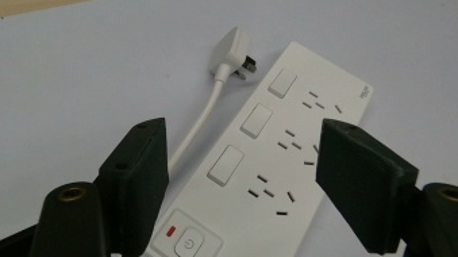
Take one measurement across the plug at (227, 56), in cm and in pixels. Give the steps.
True span ≈ 3.4 cm
Edge pixels: (210, 61), (247, 51)
Apparent span = √((247 - 210)² + (61 - 51)²) = 38 px
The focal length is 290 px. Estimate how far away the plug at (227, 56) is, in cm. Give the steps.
Distance = focal length × true span / apparent span = 290 × 3.4 / 38 = 25.9 cm
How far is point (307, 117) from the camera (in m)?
0.232
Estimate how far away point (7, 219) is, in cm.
19.7
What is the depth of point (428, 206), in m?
0.066
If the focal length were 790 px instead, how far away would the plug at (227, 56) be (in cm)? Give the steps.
Distance = focal length × true span / apparent span = 790 × 3.4 / 38 = 70.7 cm
